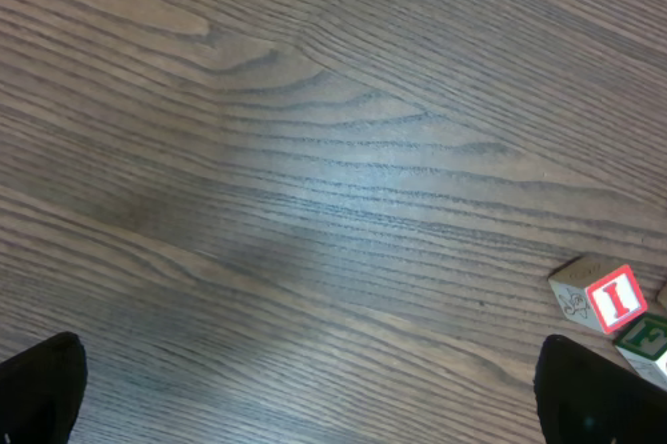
Give your best guess for how wide the pale wooden block at [594, 284] is. I need it in cm.
My estimate is 4.3 cm.

Need depth of the pale wooden block at [594, 284] from the camera. I need it in cm.
23.5 cm.

